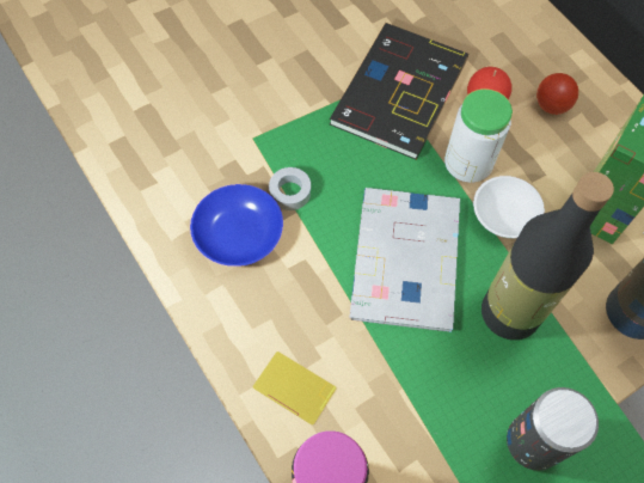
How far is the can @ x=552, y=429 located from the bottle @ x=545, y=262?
About 168 millimetres.
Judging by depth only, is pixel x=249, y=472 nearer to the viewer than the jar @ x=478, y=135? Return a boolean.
False
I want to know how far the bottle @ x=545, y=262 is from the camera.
About 700 millimetres.
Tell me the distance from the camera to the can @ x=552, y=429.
About 704 millimetres.
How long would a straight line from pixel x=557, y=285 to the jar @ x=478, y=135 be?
About 241 millimetres.
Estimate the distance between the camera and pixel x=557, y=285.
About 720 millimetres.
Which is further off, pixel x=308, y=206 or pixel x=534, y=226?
Pixel x=308, y=206.
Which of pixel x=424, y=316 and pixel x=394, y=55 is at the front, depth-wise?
Pixel x=424, y=316.
